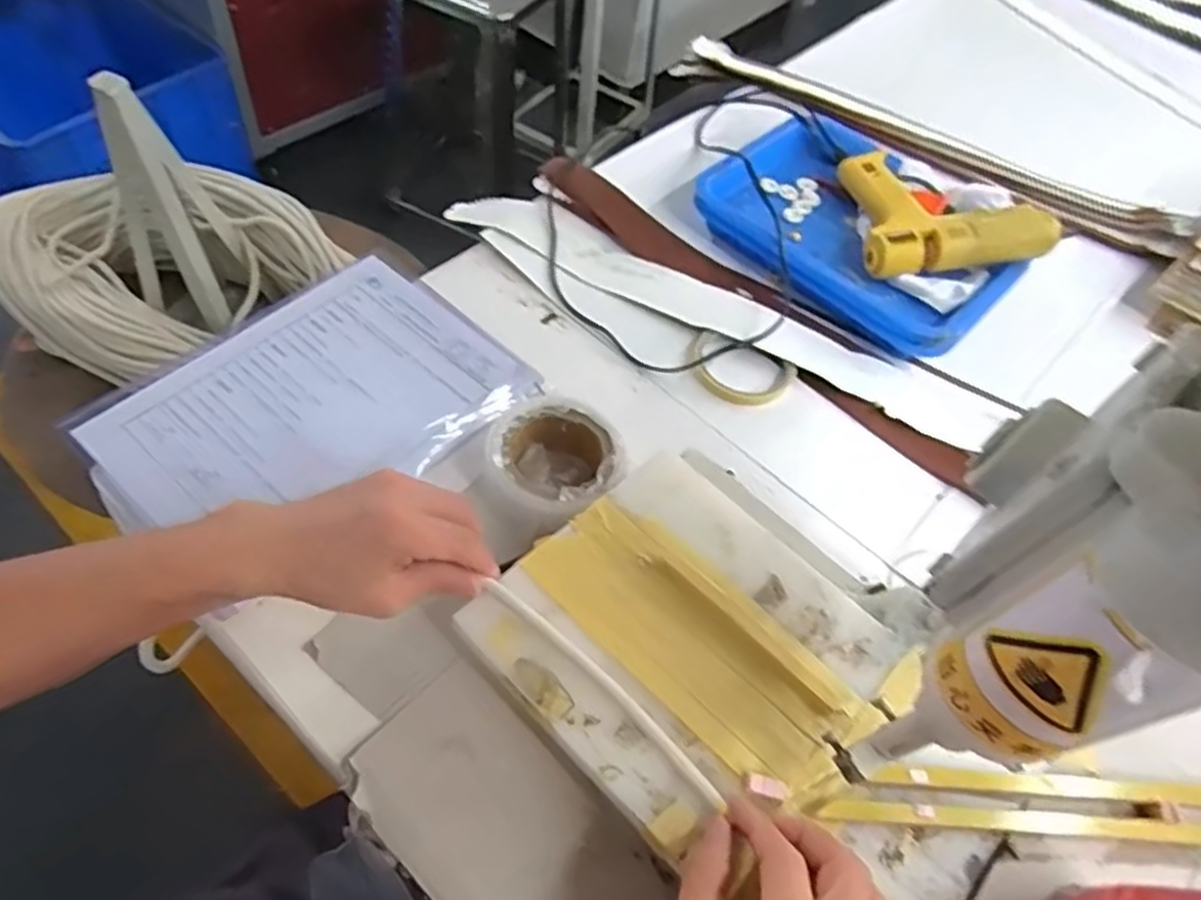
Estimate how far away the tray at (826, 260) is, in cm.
70.7
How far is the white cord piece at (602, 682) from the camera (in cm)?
41.9
